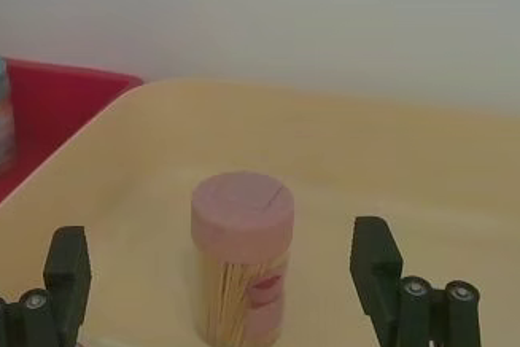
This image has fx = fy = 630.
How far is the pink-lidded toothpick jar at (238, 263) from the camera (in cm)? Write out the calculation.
Physical span ≈ 4.3 cm
Edges: (197, 263), (287, 263)
Span in the image = 287 − 197 = 90 px
Distance from the camera = focal length × physical span ÷ span in the image = 630 × 4.3 ÷ 90 = 30.1 cm
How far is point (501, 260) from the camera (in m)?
0.38
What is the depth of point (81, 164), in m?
0.37
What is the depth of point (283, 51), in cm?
43.8
